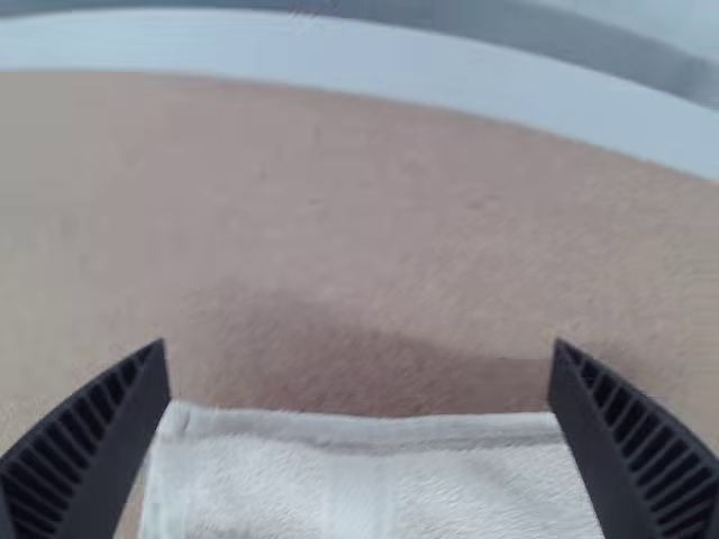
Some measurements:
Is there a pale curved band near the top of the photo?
Yes, a pale curved band runs across the top.
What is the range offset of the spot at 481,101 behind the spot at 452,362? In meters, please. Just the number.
0.044
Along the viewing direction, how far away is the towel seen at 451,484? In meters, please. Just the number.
0.249
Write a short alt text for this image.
A gripper's two dark ribbed fingers sit on either side of a white cloth on a brownish surface.
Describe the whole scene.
The view looks onto a plain brownish surface, with a white, towel-like cloth at the bottom between two dark ribbed gripper fingers. A pale, curved band crosses the top, with a greyish area beyond it. The picture is somewhat blurry.
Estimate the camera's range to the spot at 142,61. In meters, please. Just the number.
0.314
